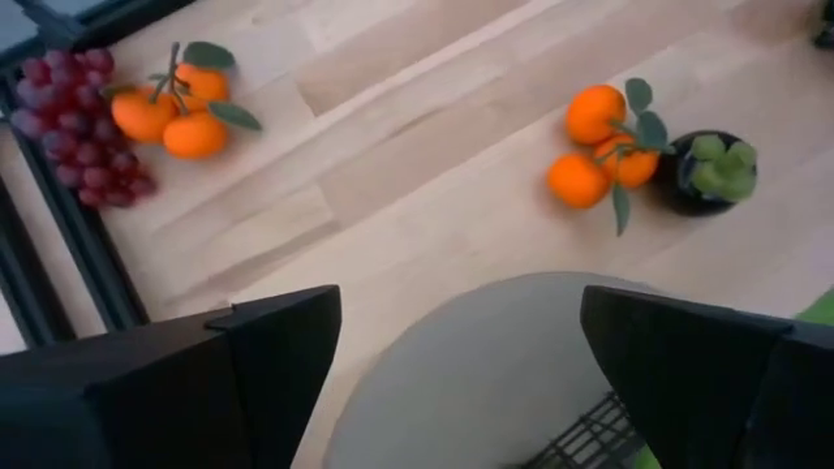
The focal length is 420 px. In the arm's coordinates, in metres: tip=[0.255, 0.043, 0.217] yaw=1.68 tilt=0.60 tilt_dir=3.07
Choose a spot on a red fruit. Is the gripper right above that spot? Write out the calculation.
Red fruit: pixel (35, 69)
Going straight down, the gripper lands at: (399, 331)
Error right in the image ≈ -0.266 m
Error up in the image ≈ 0.181 m
Image right, in the arm's axes = (cos(yaw), sin(yaw)) = (cos(1.68), sin(1.68)) = (-0.109, 0.994)
Image up, in the arm's axes = (-sin(yaw), cos(yaw)) = (-0.994, -0.109)
Move = error right · image right + error up · image up = -0.266 · (-0.109, 0.994) + 0.181 · (-0.994, -0.109) = (-0.151, -0.284) m
Goal = tip + move = (0.255, 0.043) + (-0.151, -0.284) = (0.104, -0.241) m
Distance to move = √((-0.151)² + (-0.284)²) = 0.322 m
Lined up (within 0.02 m)? 0.322 ≥ 0.02, so no
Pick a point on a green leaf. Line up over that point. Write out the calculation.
Green leaf: pixel (227, 111)
Going straight down, the gripper lands at: (399, 331)
Error right in the image ≈ -0.133 m
Error up in the image ≈ 0.159 m
Image right, in the arm's axes = (cos(yaw), sin(yaw)) = (cos(1.68), sin(1.68)) = (-0.109, 0.994)
Image up, in the arm's axes = (-sin(yaw), cos(yaw)) = (-0.994, -0.109)
Move = error right · image right + error up · image up = -0.133 · (-0.109, 0.994) + 0.159 · (-0.994, -0.109) = (-0.144, -0.150) m
Goal = tip + move = (0.255, 0.043) + (-0.144, -0.150) = (0.111, -0.107) m
Distance to move = √((-0.144)² + (-0.150)²) = 0.208 m
Already lined up (within 0.02 m)? 0.208 ≥ 0.02, so no
